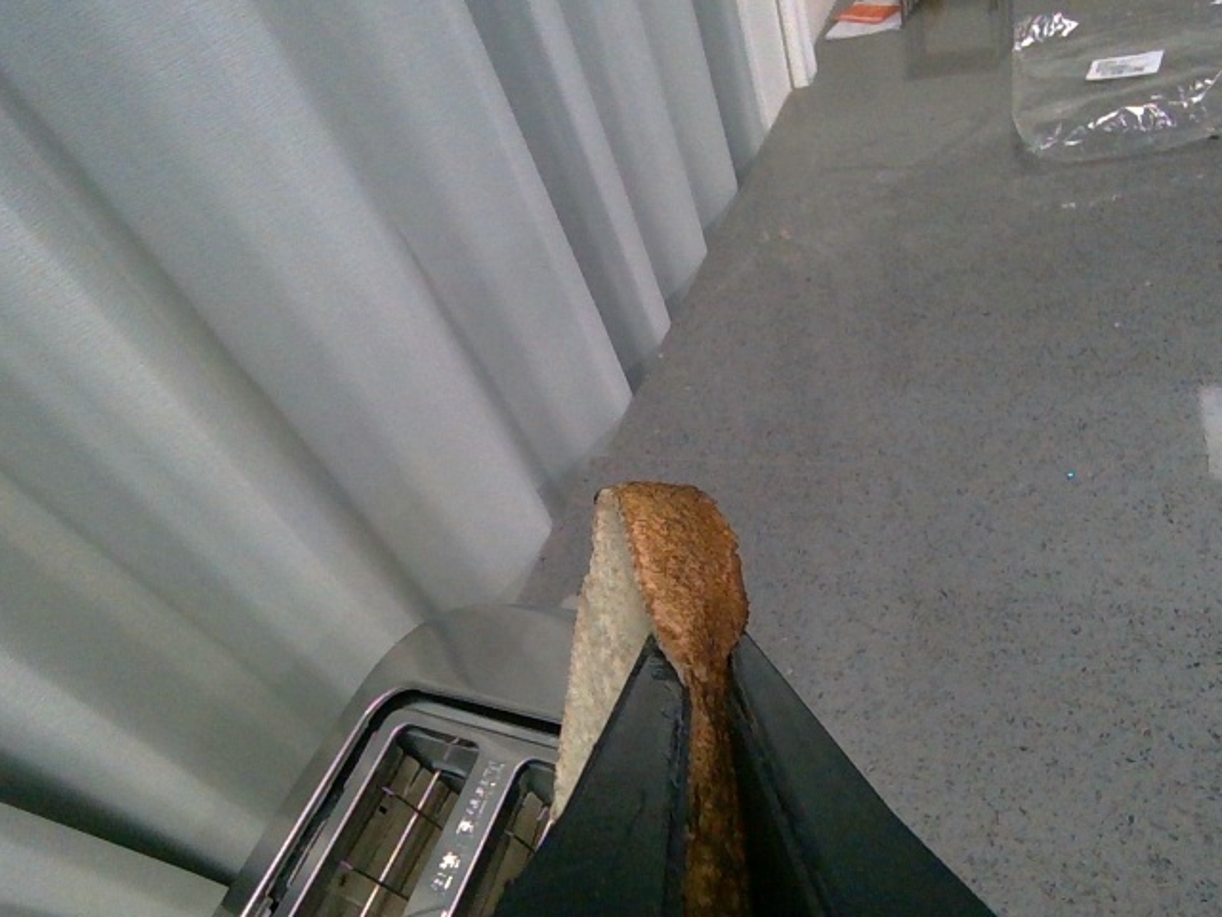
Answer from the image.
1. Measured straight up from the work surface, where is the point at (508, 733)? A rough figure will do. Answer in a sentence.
Its height is 7 in.
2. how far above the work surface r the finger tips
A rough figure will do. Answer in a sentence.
The tips are 12 in up.
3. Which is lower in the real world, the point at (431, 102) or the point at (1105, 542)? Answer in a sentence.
It's the point at (1105, 542).
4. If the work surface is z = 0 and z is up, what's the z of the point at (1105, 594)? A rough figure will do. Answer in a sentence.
Its height is 0 in.
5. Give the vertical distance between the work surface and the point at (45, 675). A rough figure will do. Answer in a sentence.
It's 9 in up.
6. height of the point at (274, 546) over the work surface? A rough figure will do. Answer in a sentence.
It's 7 in up.
